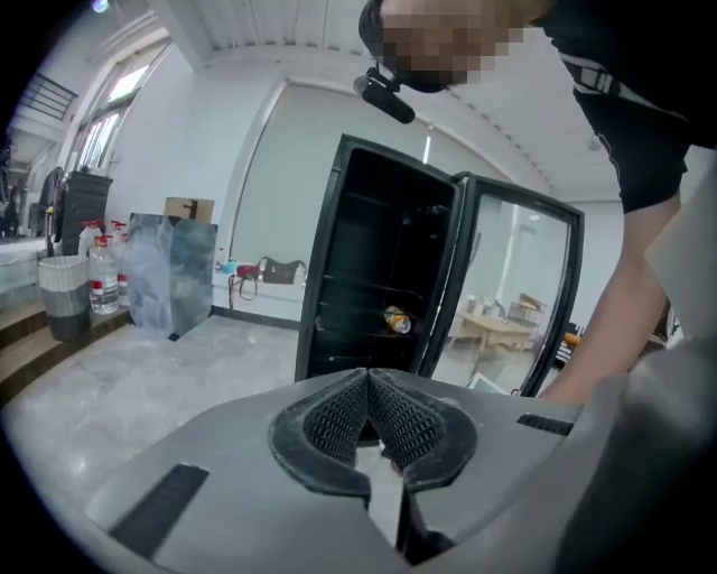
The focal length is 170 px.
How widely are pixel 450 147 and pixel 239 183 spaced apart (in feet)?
7.565

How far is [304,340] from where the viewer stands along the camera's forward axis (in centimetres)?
40.5

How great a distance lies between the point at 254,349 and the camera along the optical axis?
1010 mm

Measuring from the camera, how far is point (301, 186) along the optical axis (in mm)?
1390

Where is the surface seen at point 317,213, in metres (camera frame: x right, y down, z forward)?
(-0.426, -0.676, 1.480)

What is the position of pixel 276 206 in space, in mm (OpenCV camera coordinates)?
(-808, -735, 1387)

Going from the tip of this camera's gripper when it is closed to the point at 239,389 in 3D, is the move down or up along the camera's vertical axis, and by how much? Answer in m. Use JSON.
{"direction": "down", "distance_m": 0.455}

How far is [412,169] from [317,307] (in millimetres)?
442

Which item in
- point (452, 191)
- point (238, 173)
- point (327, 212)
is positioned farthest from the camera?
point (238, 173)

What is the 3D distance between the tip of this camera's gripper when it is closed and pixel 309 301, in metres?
0.308

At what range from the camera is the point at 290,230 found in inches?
57.69

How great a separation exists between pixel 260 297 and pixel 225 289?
33.1 cm

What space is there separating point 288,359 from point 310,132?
6.536 ft

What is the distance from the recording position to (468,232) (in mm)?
392

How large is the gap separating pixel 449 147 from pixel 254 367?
9.125ft

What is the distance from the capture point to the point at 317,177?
1397 mm

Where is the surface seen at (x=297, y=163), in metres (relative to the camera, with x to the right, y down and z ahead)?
(-0.616, -1.151, 1.323)

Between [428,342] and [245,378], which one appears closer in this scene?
[428,342]

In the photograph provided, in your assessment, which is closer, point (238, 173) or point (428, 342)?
point (428, 342)

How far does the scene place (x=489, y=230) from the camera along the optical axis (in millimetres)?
386

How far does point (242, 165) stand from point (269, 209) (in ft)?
1.615

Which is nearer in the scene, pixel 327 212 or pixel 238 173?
pixel 327 212

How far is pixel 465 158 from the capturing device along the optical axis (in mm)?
1606

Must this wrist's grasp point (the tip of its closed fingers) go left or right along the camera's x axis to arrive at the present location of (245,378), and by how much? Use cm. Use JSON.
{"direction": "left", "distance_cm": 63.1}

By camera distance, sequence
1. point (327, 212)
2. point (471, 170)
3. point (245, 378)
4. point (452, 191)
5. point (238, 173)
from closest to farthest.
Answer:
point (327, 212) → point (452, 191) → point (245, 378) → point (238, 173) → point (471, 170)

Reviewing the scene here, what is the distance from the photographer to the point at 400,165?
38.8 cm

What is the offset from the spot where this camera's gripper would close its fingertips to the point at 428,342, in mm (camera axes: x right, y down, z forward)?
(180, 110, 348)
